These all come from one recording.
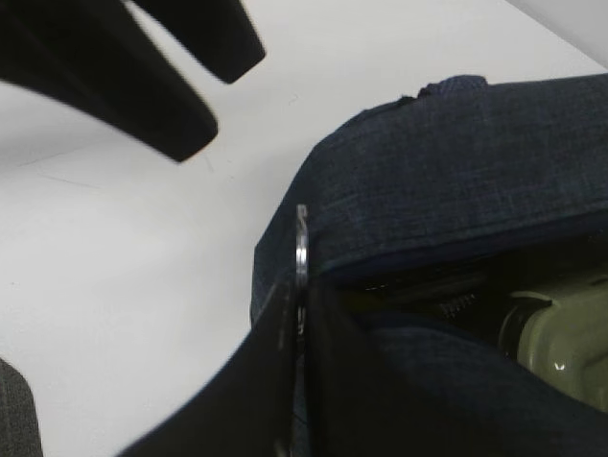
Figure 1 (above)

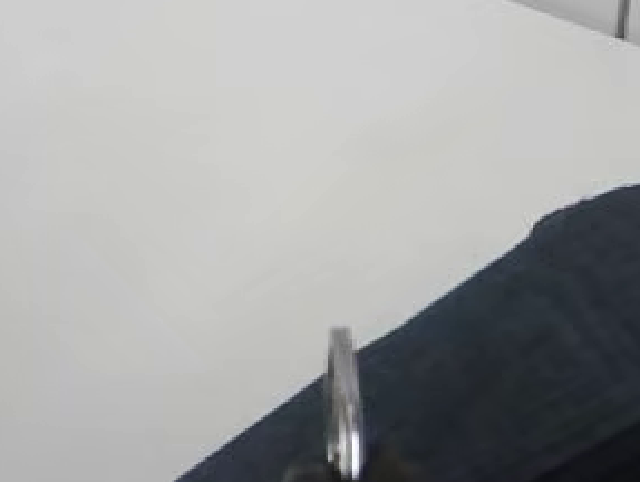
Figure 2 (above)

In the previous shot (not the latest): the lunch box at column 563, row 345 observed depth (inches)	7
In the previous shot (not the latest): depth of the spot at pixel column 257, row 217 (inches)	15
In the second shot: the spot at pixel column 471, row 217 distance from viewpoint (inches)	19
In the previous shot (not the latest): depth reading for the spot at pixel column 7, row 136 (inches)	17
